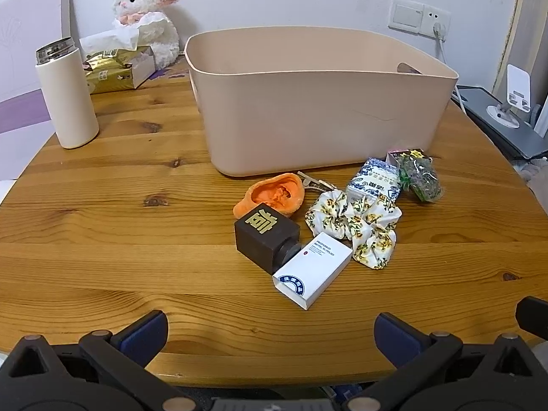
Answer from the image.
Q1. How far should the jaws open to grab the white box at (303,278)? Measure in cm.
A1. 3.2 cm

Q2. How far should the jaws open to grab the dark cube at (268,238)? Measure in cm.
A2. 4.8 cm

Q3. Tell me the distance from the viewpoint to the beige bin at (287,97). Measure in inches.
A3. 9.6 in

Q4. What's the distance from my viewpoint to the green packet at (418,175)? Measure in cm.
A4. 28.2 cm

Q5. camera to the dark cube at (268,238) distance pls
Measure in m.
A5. 0.225 m

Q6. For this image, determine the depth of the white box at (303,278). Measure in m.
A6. 0.223 m

